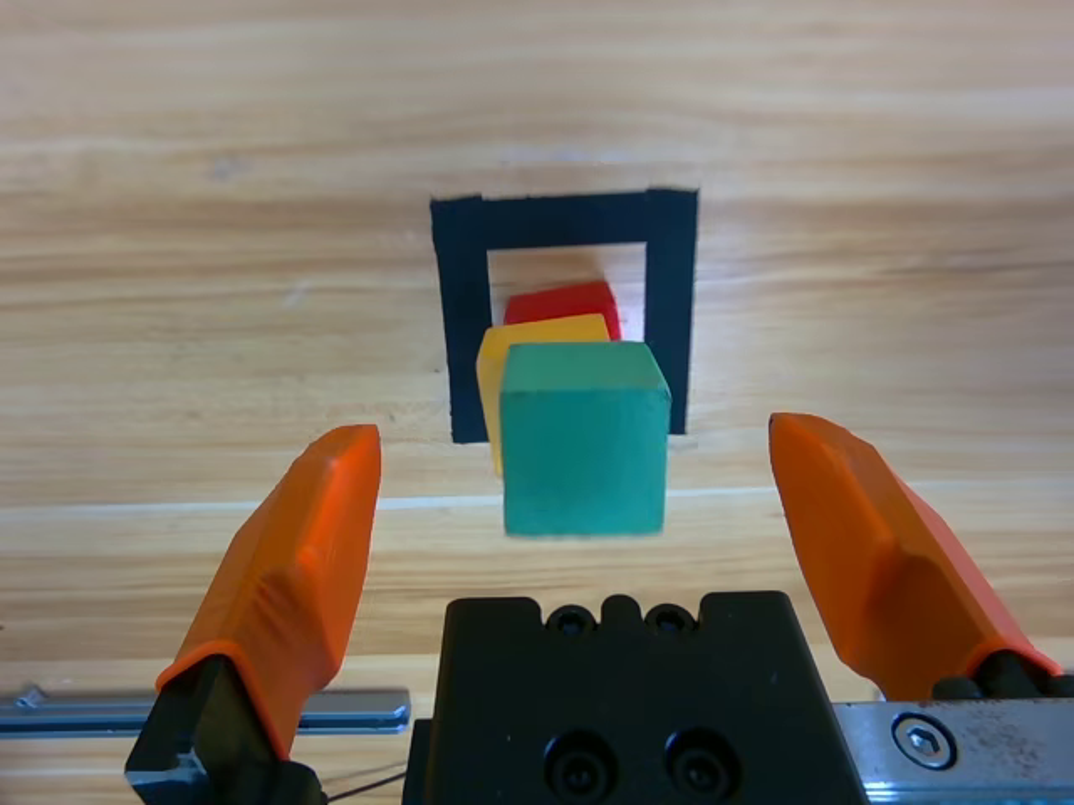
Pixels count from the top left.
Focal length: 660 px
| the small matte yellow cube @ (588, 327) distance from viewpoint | 21.5 cm |
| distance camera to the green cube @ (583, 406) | 15.5 cm |
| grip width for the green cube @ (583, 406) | 3.9 cm |
